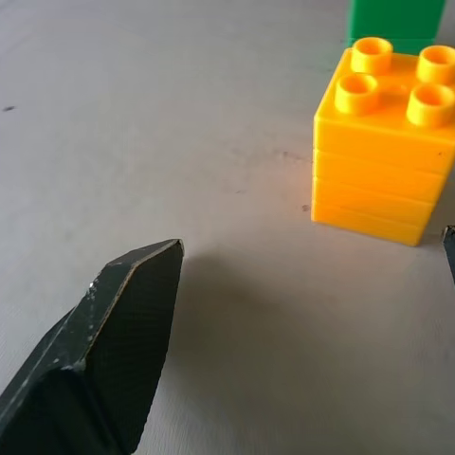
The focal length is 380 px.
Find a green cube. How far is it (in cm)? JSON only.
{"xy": [396, 21], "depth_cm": 13.8}
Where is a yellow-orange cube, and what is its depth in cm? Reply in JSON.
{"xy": [392, 137], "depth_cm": 8.2}
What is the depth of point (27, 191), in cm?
12.1
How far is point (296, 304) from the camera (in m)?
0.097
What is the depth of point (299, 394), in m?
0.082
